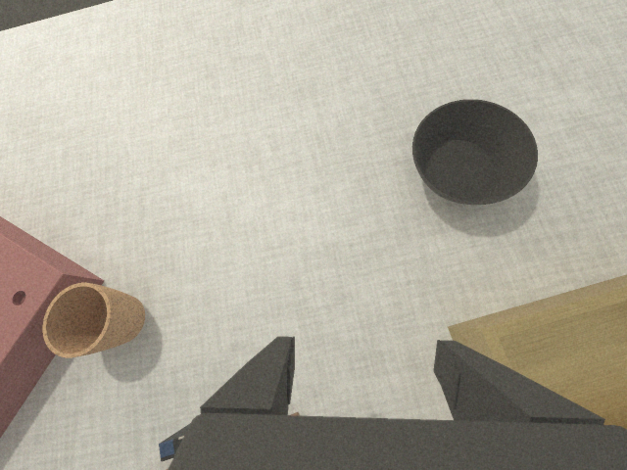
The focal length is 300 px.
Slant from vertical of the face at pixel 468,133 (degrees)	29
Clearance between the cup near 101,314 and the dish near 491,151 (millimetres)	244
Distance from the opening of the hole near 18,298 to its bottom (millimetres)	6
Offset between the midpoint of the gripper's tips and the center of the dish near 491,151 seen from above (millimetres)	166
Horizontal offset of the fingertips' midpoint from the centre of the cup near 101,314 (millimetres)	198
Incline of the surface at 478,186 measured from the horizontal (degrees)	0
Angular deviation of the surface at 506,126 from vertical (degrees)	24
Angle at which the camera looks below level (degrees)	73
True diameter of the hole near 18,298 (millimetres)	11
